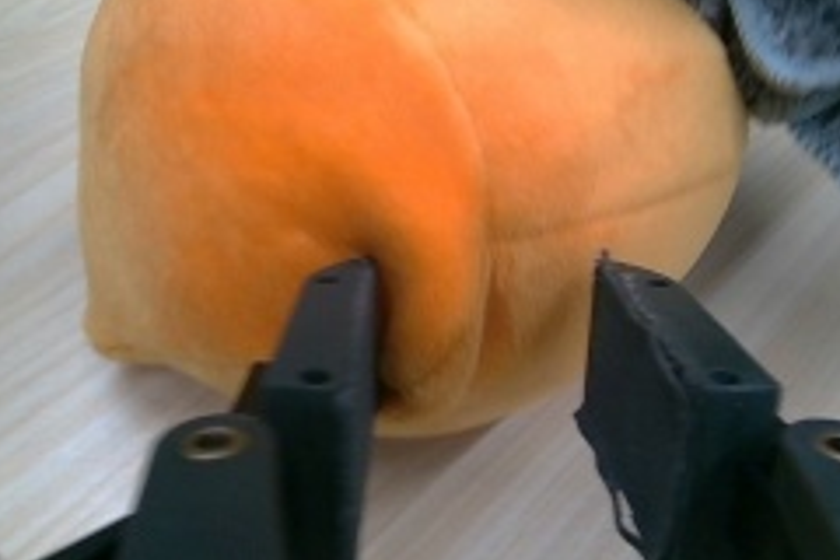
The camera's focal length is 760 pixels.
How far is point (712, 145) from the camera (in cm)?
13.8
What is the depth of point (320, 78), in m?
0.098
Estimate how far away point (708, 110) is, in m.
0.140
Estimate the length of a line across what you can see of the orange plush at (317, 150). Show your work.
Physical span ~ 12.2 cm
Edge pixels: (82, 150), (740, 150)
Apparent span = 740 - 82 = 658 px
